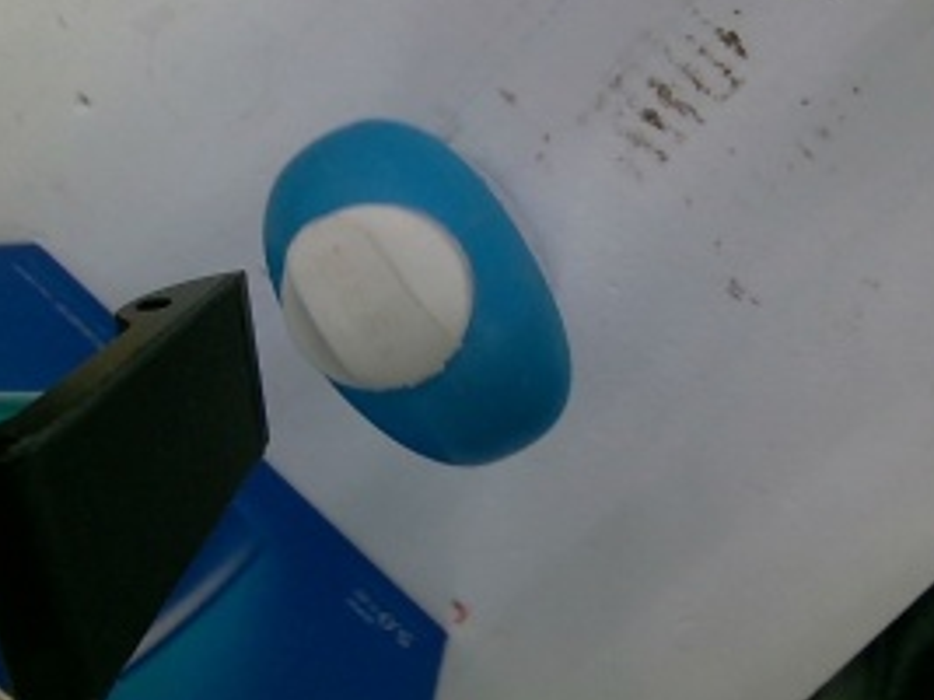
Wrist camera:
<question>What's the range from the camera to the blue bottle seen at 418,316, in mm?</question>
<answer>127 millimetres or so.</answer>
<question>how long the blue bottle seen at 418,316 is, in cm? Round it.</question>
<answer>Looks like 8 centimetres.</answer>
